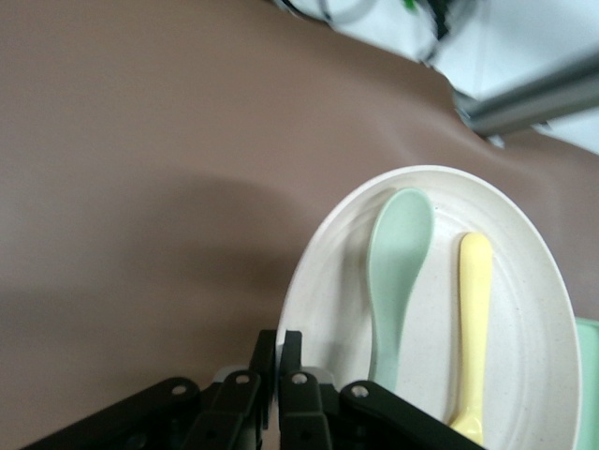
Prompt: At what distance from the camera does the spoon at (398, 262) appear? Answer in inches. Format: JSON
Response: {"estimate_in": 7.0}

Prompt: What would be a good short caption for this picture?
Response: Pastel utensils on a pale plate

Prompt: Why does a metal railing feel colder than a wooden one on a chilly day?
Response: Metal conducts heat away from your hand faster than wood does.

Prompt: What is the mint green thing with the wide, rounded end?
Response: A spoon

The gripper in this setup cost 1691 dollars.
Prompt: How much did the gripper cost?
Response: The gripper cost 1691 dollars.

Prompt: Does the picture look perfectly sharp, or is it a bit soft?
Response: A bit soft

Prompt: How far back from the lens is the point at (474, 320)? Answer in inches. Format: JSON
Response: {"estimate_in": 7.9}

